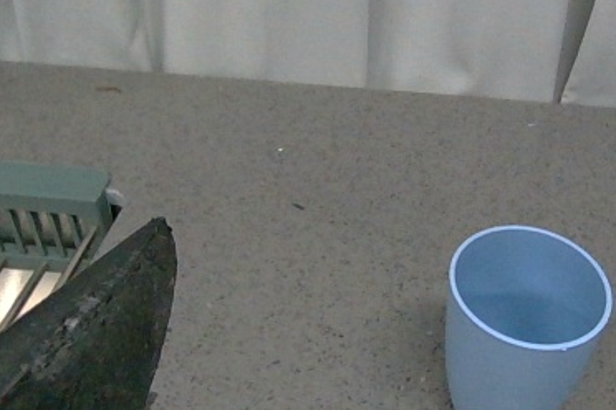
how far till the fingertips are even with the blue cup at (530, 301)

0.197 m

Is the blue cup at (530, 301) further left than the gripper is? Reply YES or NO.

NO

